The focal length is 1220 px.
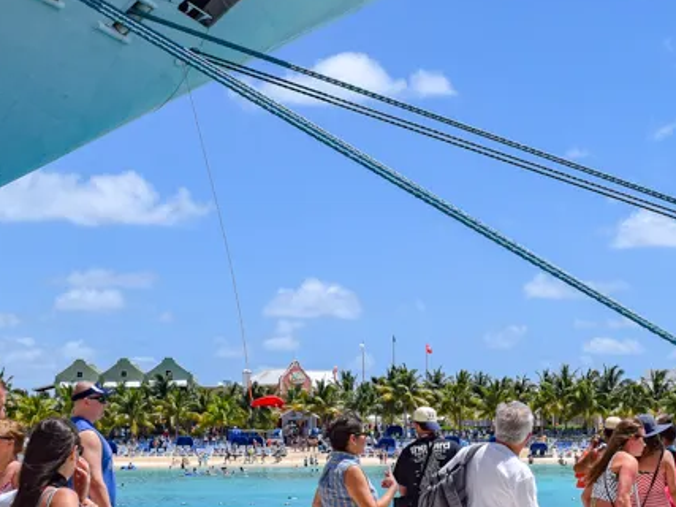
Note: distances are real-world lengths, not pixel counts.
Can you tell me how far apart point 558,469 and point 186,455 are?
2324 centimetres

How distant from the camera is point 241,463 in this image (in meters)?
66.4

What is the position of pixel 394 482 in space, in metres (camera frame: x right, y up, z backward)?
(0.34, -1.38, -7.30)

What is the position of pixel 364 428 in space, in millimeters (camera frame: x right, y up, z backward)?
(145, -942, -6541)

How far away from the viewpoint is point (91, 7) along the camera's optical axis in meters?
9.75

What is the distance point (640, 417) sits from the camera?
7430 millimetres

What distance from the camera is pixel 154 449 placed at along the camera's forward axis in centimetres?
7931

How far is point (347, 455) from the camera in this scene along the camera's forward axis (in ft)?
20.9

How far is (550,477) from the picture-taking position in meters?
56.7

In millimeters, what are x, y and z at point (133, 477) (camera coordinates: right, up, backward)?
(-9593, -10633, -58706)

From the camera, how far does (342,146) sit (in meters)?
8.16

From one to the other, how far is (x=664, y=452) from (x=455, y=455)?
2109 mm

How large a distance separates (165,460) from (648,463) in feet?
217

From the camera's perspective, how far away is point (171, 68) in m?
12.1

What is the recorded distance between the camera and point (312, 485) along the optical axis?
5026cm
